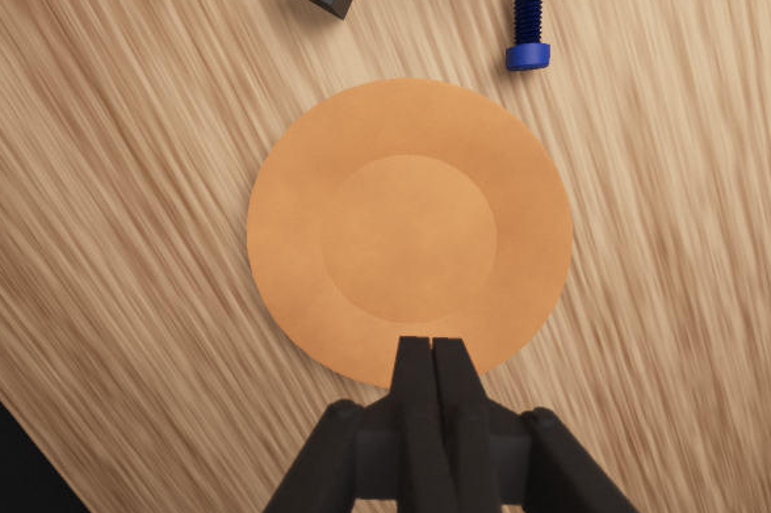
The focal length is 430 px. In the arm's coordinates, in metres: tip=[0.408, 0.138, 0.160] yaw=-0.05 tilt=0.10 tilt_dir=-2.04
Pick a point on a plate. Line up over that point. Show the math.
Plate: at (409, 227)
Where the gripper would land: (427, 225)
Error right in the picture ≈ -0.012 m
Error up in the picture ≈ -0.003 m
Picture right, in the arm's axes = (cos(yaw), sin(yaw)) = (cos(-0.05), sin(-0.05)) = (0.999, -0.050)
Picture up, in the arm's axes = (-sin(yaw), cos(yaw)) = (0.050, 0.999)
Move = error right × picture right + error up × picture up = -0.012 × (0.999, -0.050) + (-0.003) × (0.050, 0.999) = (-0.012, -0.002) m
Goal = tip + move = (0.408, 0.138) + (-0.012, -0.002) = (0.396, 0.136) m
Length of the move = √((-0.012)² + (-0.002)²) = 0.012 m
Lined up before the move (within 0.02 m)? 0.012 < 0.02, so yes
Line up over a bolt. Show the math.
Bolt: at (528, 26)
Where the gripper would land: (427, 225)
Error right in the picture ≈ 0.049 m
Error up in the picture ≈ 0.121 m
Picture right, in the arm's axes = (cos(yaw), sin(yaw)) = (cos(-0.05), sin(-0.05)) = (0.999, -0.050)
Picture up, in the arm's axes = (-sin(yaw), cos(yaw)) = (0.050, 0.999)
Move = error right × picture right + error up × picture up = 0.049 × (0.999, -0.050) + 0.121 × (0.050, 0.999) = (0.055, 0.118) m
Goal = tip + move = (0.408, 0.138) + (0.055, 0.118) = (0.463, 0.256) m
Length of the move = √(0.055² + 0.118²) = 0.130 m
Lined up before the move (within 0.02 m)? 0.130 ≥ 0.02, so no
